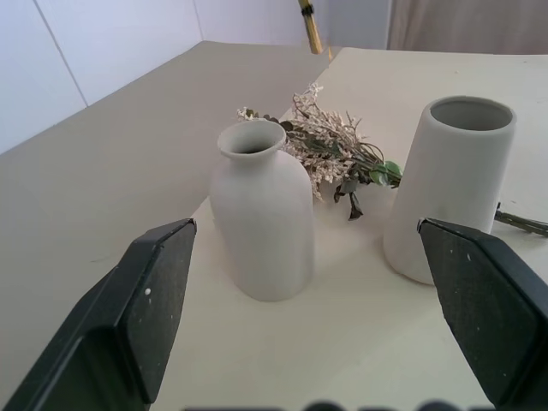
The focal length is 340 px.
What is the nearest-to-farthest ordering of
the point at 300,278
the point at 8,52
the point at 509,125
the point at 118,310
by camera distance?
the point at 118,310, the point at 509,125, the point at 300,278, the point at 8,52

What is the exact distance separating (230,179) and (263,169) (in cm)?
2.2

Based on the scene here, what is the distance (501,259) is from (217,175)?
0.582ft

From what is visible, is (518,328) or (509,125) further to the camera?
(509,125)

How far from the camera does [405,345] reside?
230 mm

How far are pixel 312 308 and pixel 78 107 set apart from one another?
1.955ft

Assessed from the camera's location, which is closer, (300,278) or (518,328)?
(518,328)

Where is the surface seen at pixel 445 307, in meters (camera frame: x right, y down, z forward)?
(0.046, 0.027, 0.089)

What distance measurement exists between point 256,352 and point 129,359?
0.636 ft

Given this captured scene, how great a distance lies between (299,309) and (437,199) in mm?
129

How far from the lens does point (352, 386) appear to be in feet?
0.695

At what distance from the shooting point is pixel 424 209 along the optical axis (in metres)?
0.228

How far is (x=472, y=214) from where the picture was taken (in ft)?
0.710

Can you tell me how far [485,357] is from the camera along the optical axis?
71 mm

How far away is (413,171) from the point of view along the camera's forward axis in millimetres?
227

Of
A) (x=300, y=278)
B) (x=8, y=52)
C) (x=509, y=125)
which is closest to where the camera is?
(x=509, y=125)

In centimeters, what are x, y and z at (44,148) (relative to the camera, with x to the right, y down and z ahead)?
(-37.2, -9.4, 53.7)

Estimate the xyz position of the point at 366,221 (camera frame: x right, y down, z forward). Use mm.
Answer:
(89, 14, 323)

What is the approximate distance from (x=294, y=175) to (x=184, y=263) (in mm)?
137

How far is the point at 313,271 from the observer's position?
0.933 ft

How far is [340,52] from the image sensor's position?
27.85 inches

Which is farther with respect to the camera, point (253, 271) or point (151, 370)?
point (253, 271)

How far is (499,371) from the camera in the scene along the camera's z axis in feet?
0.220
